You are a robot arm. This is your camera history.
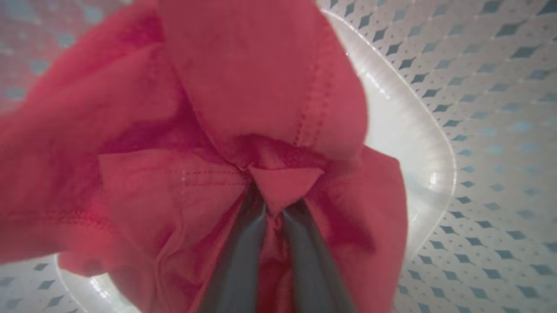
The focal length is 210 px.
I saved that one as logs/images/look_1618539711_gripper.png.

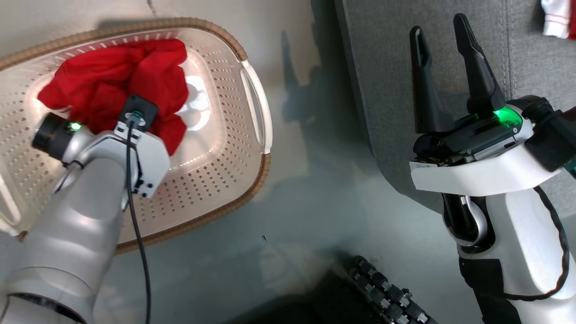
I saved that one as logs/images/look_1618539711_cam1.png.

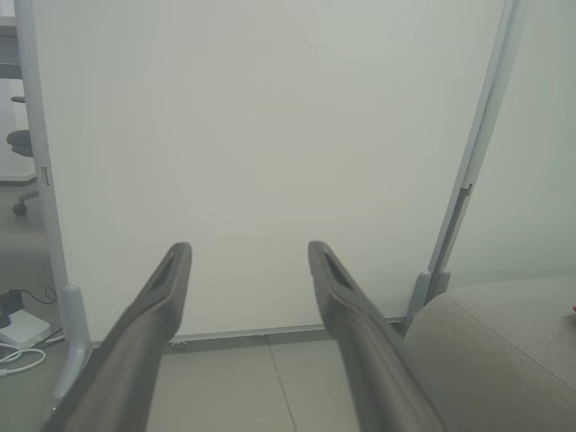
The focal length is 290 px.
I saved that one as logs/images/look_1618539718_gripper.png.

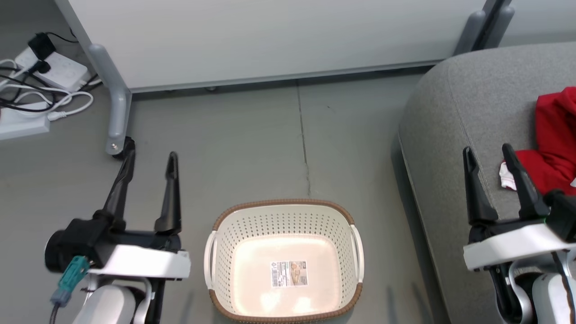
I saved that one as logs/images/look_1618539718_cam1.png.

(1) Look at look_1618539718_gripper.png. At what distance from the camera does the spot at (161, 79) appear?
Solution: The spot at (161, 79) sits about 524mm away.
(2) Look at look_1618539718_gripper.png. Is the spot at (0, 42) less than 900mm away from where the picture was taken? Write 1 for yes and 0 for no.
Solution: 1
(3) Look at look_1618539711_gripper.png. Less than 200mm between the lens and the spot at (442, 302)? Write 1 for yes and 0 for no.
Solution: 1
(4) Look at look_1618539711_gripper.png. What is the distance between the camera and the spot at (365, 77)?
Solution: The spot at (365, 77) sits about 138mm away.
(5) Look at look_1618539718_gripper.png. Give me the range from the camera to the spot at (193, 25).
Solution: The depth is 514mm.
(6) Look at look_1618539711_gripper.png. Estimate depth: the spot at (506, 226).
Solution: Its depth is about 94mm.
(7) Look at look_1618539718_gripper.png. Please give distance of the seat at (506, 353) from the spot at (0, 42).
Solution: ~1038mm
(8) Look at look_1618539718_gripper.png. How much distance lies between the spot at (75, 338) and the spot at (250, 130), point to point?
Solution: Just about 634mm.
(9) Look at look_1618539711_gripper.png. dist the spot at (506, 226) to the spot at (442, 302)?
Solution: Around 47mm.
